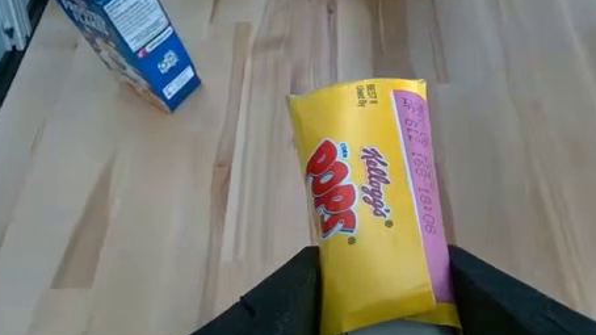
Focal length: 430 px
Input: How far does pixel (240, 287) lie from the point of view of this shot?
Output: That's 31.3 cm.
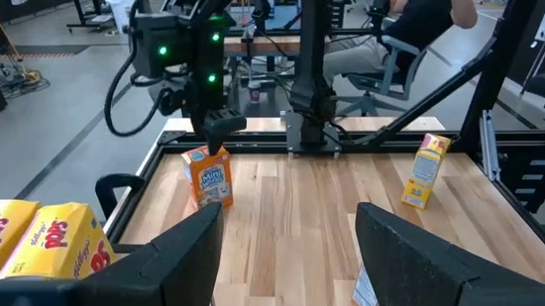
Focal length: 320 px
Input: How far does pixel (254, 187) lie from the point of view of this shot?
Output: That's 67.9 cm.
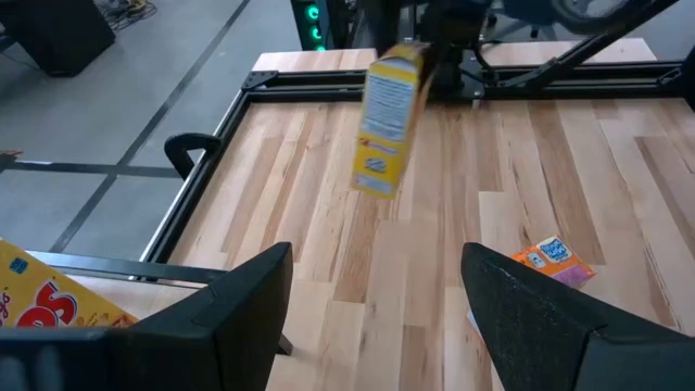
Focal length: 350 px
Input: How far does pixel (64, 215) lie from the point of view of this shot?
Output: That's 182.4 cm.
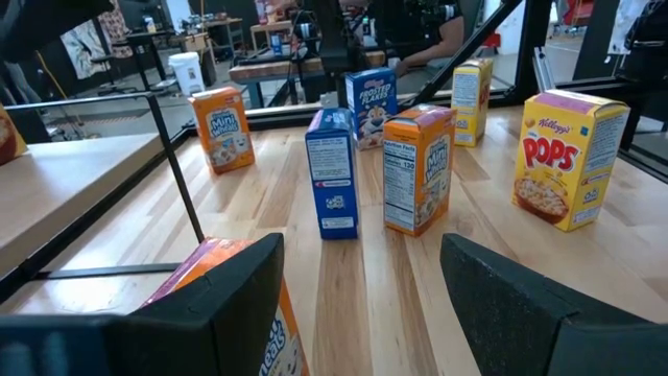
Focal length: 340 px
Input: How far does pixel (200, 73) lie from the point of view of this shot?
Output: That's 527.3 cm.
